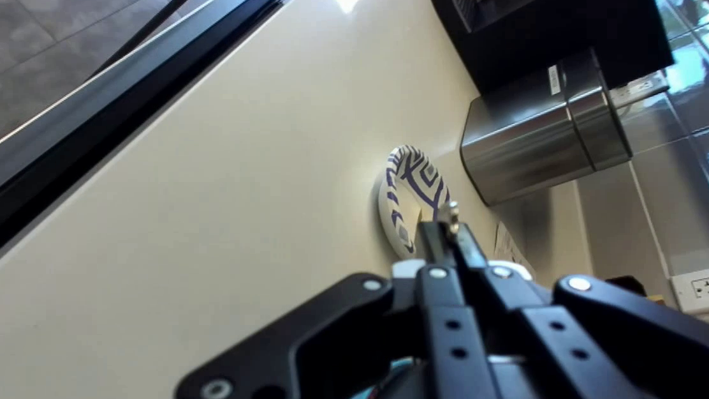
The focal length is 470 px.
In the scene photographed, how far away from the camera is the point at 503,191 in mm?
730

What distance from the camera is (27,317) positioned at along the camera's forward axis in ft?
0.654

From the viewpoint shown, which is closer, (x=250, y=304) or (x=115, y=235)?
(x=115, y=235)

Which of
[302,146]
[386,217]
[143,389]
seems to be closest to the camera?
[143,389]

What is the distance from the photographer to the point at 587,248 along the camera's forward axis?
79.9cm

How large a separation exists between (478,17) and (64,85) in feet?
3.155

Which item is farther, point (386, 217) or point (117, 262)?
point (386, 217)

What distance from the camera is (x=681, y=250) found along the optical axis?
69.7cm

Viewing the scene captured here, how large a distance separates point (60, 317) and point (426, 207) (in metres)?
0.395

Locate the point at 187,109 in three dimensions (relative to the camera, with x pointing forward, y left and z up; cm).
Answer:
(31.1, 11.0, 5.9)

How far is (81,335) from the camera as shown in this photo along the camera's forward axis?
0.700 ft

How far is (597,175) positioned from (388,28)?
1.773ft

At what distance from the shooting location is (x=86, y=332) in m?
0.216

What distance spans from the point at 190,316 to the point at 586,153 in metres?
0.589

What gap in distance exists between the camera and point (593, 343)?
0.090 meters

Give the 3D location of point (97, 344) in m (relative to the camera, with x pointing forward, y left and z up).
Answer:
(0.218, 0.120, -0.068)

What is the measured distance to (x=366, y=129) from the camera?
50.5 cm

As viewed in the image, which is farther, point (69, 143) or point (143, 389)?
point (69, 143)

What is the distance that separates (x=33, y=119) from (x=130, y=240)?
0.112 m

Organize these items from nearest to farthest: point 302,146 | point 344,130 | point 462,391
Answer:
point 462,391 → point 302,146 → point 344,130

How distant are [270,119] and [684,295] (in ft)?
2.026

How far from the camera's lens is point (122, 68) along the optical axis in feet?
1.146

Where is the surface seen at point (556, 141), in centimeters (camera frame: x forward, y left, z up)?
(66.2, -28.6, 8.2)
